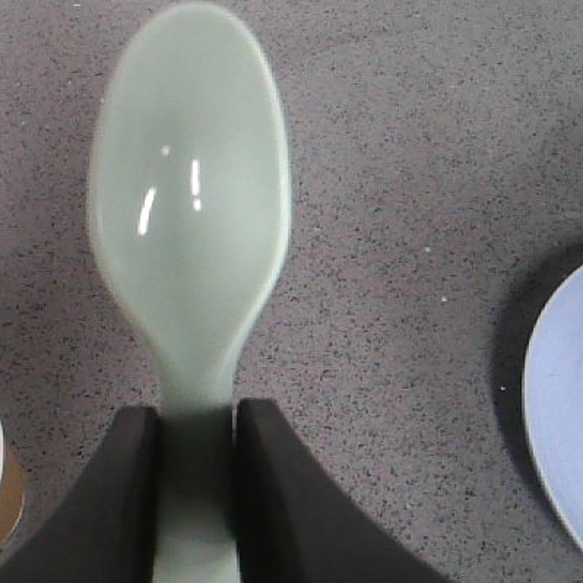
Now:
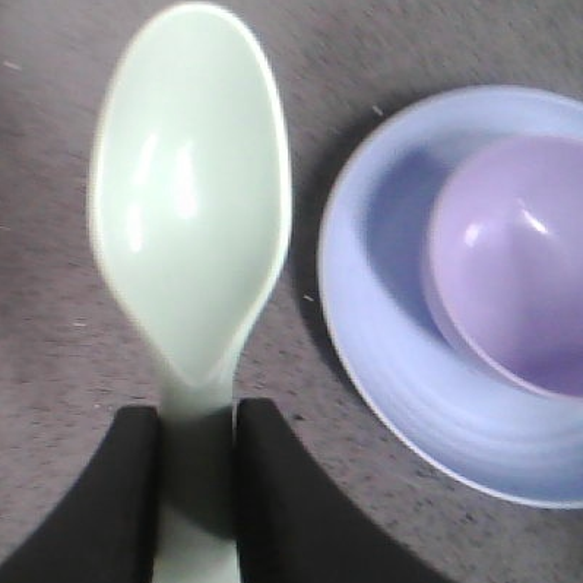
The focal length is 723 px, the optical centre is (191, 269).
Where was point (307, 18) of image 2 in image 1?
[548, 140]
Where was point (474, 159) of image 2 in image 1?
out of view
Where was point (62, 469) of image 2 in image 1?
hidden
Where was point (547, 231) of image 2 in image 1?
out of view
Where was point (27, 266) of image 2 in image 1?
hidden
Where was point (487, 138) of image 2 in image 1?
out of view
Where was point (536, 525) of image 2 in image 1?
out of view
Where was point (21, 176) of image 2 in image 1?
hidden
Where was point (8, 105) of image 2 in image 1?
hidden
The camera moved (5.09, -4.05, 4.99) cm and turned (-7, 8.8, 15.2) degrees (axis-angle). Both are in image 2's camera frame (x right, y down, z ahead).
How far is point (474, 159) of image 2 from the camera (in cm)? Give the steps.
Same point in image 1: out of view, so can't triangulate
Estimated depth ≈ 35.0 cm
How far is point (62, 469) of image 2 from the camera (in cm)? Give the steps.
Same point in image 1: hidden, so can't triangulate
Estimated depth ≈ 35.1 cm
